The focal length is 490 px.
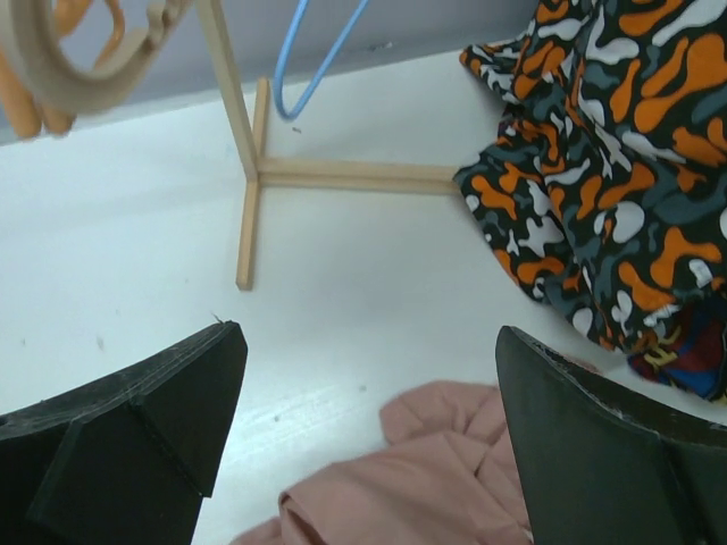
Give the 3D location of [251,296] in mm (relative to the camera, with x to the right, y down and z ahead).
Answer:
(-120, 26, 534)

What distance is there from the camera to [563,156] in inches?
19.63

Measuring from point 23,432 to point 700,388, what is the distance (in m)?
0.585

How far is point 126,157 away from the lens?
588 millimetres

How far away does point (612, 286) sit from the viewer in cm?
37.1

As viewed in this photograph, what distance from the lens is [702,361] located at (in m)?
0.496

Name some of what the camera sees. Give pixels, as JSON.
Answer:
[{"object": "light-blue wire hanger", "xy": [287, 116]}]

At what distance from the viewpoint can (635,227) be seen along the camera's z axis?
1.178ft

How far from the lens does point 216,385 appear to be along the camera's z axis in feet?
0.416

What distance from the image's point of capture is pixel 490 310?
545 mm

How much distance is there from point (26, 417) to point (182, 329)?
1.505 ft

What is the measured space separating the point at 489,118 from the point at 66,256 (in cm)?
52.7

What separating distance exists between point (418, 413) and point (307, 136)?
35.6cm

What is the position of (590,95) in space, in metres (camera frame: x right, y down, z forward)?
(0.182, -0.142, 0.388)

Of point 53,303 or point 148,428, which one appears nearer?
point 148,428

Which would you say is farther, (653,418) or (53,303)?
(53,303)

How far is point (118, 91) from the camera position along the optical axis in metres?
0.188

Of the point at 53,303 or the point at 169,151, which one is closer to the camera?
the point at 53,303
